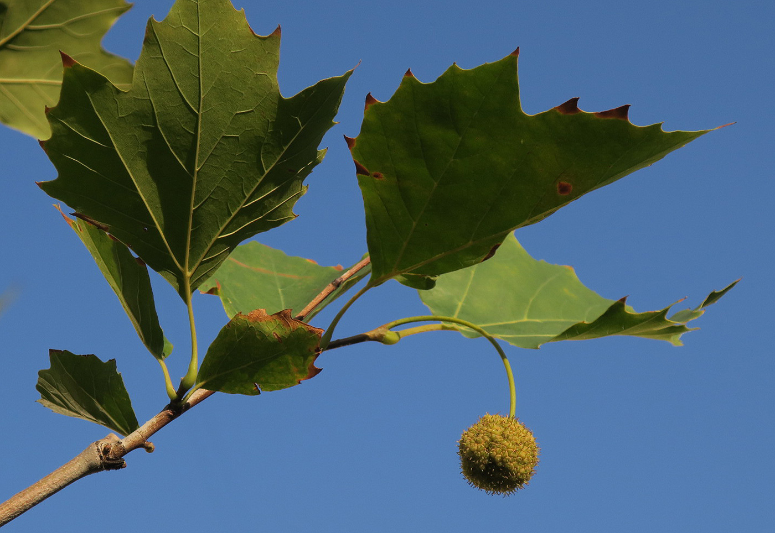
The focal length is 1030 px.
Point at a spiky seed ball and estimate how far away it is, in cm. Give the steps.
Position in the image: (497, 454)
Opposite edges: (472, 426), (525, 484)
Apparent size = √((525 - 472)² + (484 - 426)²) = 79 px
Physical size ≈ 3.0 cm
Distance = focal length · physical size / apparent size = 1030 · 3.0 / 79 = 39.1 cm
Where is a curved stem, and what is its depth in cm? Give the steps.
Position in the image: (468, 325)
Opposite edges: (411, 316), (516, 391)
Apparent size = √((516 - 411)² + (391 - 316)²) = 129 px
Physical size ≈ 5.0 cm
Distance = focal length · physical size / apparent size = 1030 · 5.0 / 129 = 39.9 cm
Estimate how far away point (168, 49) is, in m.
0.289
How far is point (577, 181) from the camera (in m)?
0.306
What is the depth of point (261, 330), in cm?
30.4
